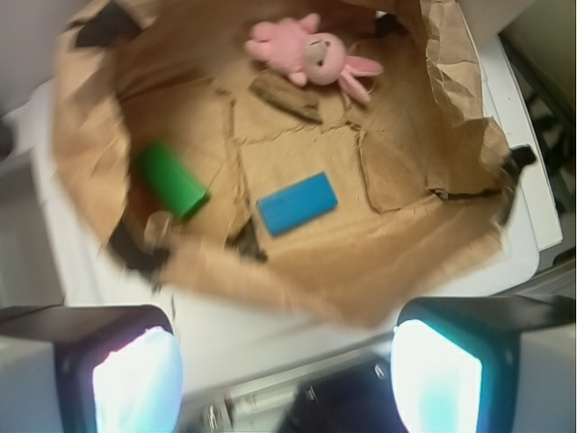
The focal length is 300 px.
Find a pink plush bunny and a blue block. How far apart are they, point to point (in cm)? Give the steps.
Pink plush bunny: at (303, 54), depth ≈ 22.7 cm
Blue block: at (285, 209), depth ≈ 24.3 cm
Offset across the image ≈ 12.2 cm
Depth offset = 24.3 - 22.7 = 1.6 cm
Distance = √(offset across the image² + depth offset²) = √(12.2² + 1.6²) = 12.3 cm
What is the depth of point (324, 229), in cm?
25.5
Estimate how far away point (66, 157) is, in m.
0.154
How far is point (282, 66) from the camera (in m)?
0.240
